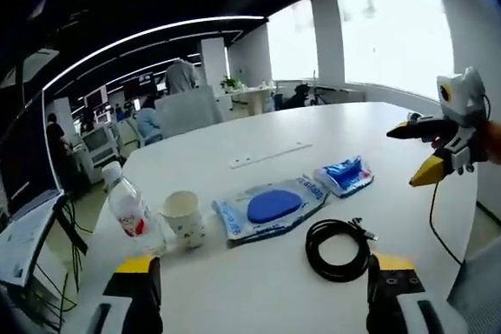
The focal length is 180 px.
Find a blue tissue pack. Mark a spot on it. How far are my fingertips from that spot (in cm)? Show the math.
Where the fingertips would meet: pixel (254, 252), depth ≈ 12.4 cm
Blue tissue pack: pixel (266, 210), depth ≈ 33.8 cm
Forward = object depth − fingertip depth = 33.8 − 12.4 = 21.4 cm
Right of the fingertips ≈ 1.9 cm
Down from the fingertips ≈ 0.5 cm
Distance = √(forward² + right² + down²) = √(21.4² + 1.9² + 0.5²) = 21.5 cm
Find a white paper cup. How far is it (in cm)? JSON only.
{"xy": [185, 199], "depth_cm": 29.7}
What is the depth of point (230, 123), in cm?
100.7
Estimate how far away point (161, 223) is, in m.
0.353
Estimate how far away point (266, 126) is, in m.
0.852
